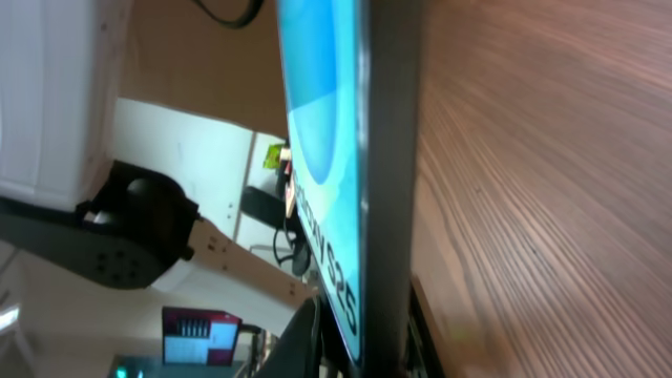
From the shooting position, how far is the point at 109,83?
229mm

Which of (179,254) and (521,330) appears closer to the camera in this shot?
(179,254)

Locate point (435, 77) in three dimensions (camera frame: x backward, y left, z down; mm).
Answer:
(-552, -166, -180)

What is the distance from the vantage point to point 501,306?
1.135 ft

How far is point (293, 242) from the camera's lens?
264.2cm

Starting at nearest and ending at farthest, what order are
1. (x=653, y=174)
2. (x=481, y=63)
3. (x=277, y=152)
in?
(x=653, y=174) → (x=481, y=63) → (x=277, y=152)

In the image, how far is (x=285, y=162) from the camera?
2393 millimetres

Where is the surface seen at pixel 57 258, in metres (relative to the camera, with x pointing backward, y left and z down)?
(-0.239, 0.195, 0.050)

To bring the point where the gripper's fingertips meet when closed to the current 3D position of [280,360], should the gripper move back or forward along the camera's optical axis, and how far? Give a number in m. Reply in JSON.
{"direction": "back", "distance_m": 0.035}

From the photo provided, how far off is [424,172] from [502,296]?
0.233 m

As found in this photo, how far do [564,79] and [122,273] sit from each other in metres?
0.418

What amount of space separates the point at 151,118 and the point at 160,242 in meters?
2.627

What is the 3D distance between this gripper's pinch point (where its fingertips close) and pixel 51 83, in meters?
0.210

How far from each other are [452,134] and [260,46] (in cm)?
44.6

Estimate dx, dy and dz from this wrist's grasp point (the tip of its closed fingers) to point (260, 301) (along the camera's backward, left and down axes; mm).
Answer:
(-235, 69, 75)

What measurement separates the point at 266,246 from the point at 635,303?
2.986 metres

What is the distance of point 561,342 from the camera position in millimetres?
280

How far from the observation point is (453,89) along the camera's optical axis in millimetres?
495

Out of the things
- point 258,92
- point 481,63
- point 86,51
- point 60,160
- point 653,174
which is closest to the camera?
point 86,51

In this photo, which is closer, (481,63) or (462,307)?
(462,307)

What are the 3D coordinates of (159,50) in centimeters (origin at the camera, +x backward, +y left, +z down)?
(-69.9, 35.9, -28.4)

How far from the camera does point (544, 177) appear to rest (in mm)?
322

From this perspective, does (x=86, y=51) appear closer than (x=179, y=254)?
Yes

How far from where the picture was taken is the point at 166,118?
2.528 metres

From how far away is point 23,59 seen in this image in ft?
0.599

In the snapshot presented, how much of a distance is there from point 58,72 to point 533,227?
15.22 inches

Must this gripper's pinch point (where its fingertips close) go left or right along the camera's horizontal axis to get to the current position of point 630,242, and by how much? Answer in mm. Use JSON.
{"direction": "right", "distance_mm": 216}
